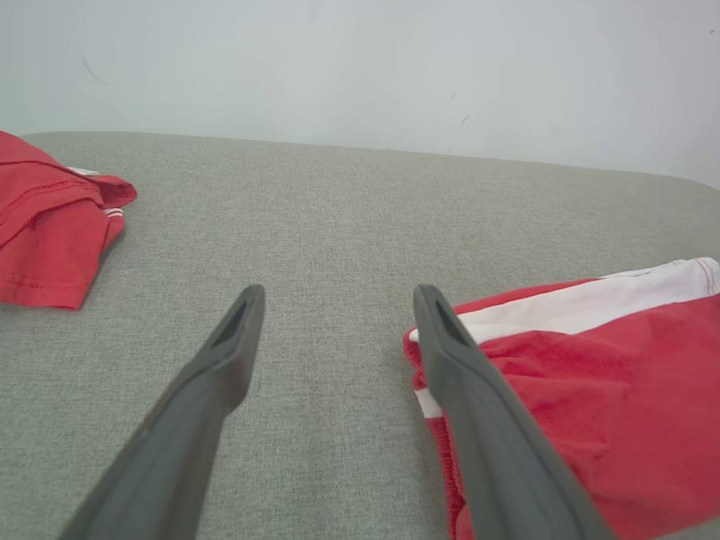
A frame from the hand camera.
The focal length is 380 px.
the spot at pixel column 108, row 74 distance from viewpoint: 48.8 cm
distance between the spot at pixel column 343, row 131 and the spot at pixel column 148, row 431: 59.3 cm
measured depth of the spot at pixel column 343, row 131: 60.1 cm
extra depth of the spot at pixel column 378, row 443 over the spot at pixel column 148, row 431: 13.6 cm
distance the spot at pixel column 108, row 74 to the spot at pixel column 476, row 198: 51.9 cm
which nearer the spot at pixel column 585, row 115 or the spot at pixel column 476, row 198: the spot at pixel column 476, row 198
